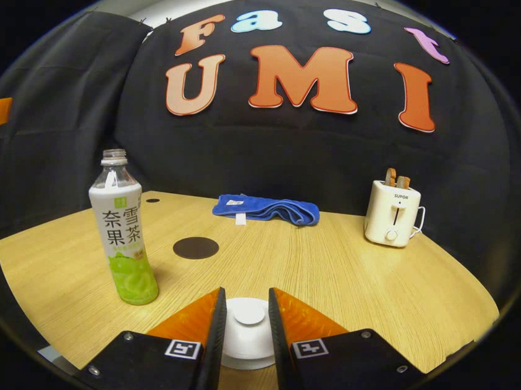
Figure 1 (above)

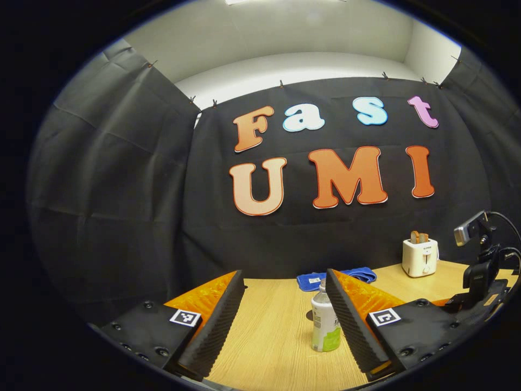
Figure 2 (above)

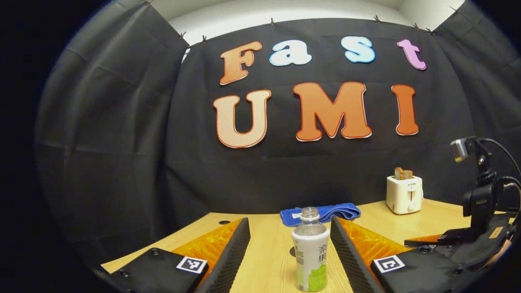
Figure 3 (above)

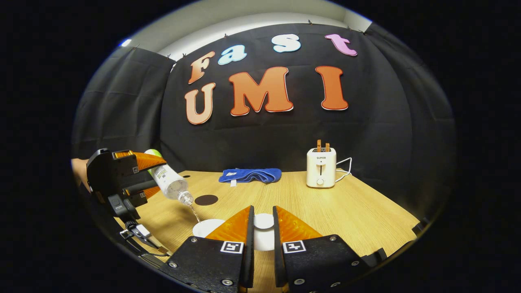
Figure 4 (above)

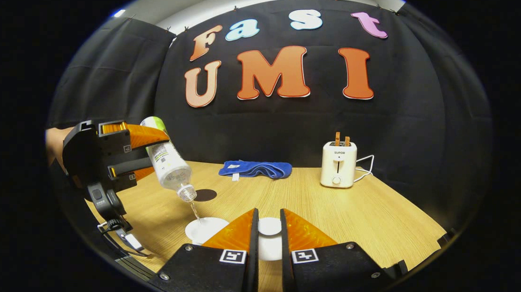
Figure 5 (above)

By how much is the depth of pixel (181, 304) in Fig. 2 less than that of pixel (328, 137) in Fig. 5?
51.2 centimeters
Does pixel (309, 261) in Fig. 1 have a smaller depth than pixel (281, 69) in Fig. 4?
yes
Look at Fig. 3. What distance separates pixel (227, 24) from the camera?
roughly 129.7 centimeters
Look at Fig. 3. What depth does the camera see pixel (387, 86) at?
roughly 67.8 centimeters
